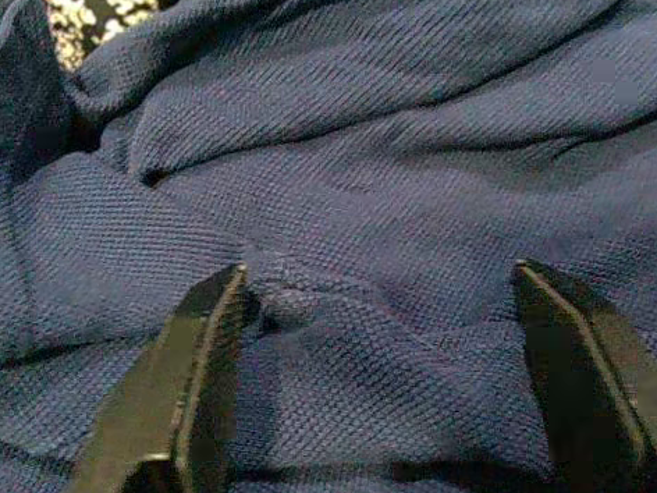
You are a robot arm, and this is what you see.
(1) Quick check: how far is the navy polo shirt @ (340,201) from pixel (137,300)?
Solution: About 44 mm
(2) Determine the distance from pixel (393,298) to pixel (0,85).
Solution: About 84 mm
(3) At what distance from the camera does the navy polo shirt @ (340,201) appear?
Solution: About 116 mm
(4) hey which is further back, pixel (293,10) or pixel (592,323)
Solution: Pixel (293,10)
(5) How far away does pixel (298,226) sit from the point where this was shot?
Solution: About 112 mm
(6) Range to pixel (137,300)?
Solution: About 100 mm
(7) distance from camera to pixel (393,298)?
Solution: About 111 mm
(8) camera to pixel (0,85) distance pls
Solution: About 102 mm
